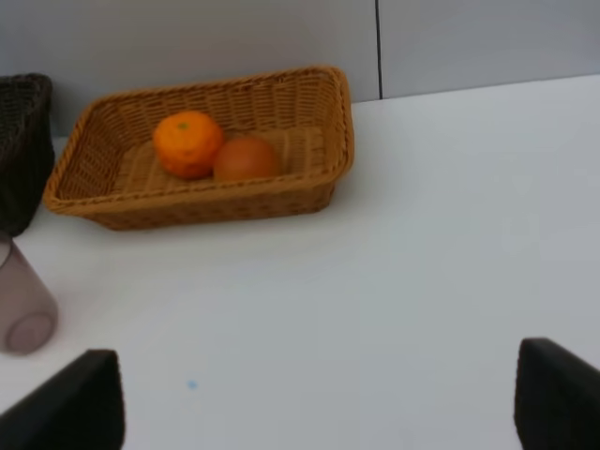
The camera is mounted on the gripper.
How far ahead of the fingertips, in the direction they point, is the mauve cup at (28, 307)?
31 cm

